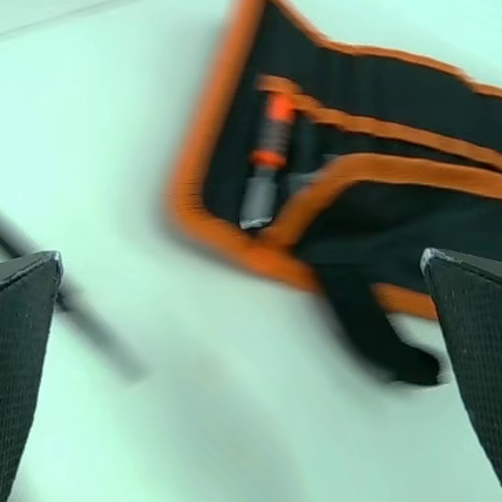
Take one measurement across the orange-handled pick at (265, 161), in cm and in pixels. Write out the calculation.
True size ≈ 1.4 cm
Edges: (250, 159), (284, 165)
Size in the image = √((284 - 250)² + (165 - 159)²) = 35 px
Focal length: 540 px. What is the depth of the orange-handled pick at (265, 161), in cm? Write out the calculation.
Distance = focal length · true size / size in the image = 540 · 1.4 / 35 = 21.6 cm
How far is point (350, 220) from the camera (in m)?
0.198
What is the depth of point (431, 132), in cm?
25.7
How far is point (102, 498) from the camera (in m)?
0.141
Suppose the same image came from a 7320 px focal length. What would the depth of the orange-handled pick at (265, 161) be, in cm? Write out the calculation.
Distance = focal length · true size / size in the image = 7320 · 1.4 / 35 = 292.8 cm
